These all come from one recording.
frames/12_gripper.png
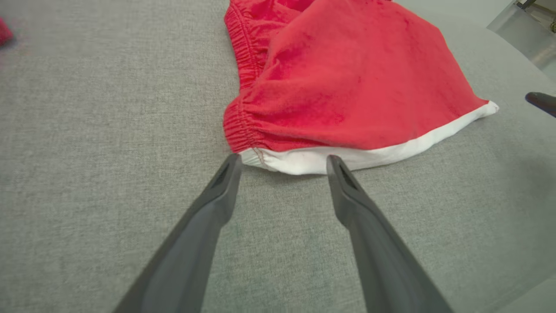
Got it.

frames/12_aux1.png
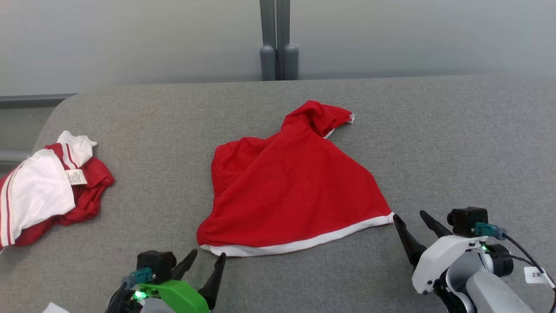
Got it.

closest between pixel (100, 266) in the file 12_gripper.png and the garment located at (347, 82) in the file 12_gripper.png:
pixel (100, 266) in the file 12_gripper.png
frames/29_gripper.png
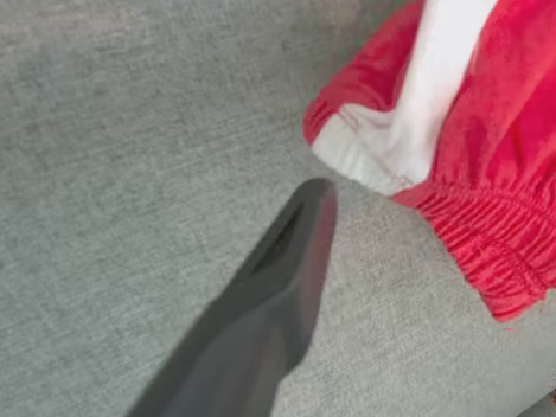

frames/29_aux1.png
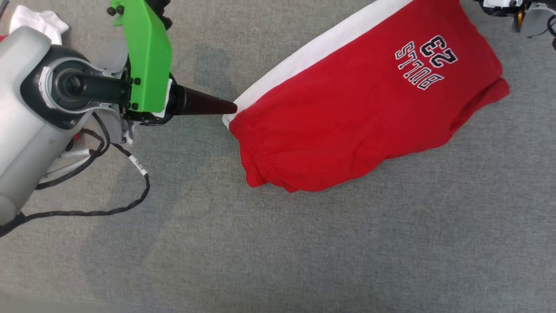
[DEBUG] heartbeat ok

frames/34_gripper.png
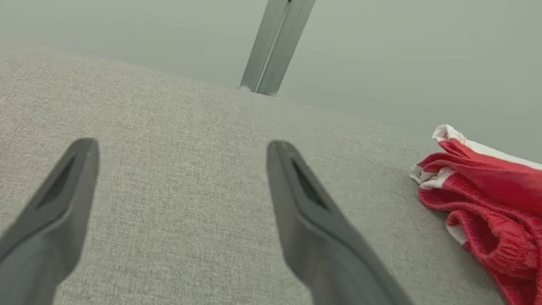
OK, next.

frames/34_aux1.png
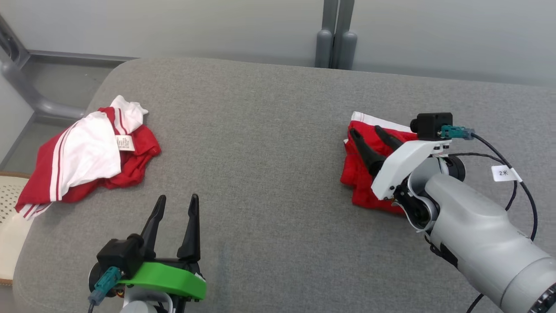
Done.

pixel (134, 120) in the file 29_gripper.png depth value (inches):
5.9
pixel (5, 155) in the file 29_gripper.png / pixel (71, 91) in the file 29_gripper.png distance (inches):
0.8
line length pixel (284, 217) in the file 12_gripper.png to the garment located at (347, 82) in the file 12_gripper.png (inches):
4.5
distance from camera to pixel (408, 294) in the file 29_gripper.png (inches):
8.1
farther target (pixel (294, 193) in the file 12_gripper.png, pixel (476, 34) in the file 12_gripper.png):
pixel (476, 34) in the file 12_gripper.png
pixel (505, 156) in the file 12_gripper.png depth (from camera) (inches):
8.9
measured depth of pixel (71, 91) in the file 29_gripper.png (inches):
5.6
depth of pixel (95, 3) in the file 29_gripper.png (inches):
5.4
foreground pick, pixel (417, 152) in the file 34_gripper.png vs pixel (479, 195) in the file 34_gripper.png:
pixel (479, 195) in the file 34_gripper.png
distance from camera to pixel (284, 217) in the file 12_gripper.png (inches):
5.6
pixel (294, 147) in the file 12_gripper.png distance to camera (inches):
5.2
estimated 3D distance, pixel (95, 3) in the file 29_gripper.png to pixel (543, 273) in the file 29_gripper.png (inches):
5.4
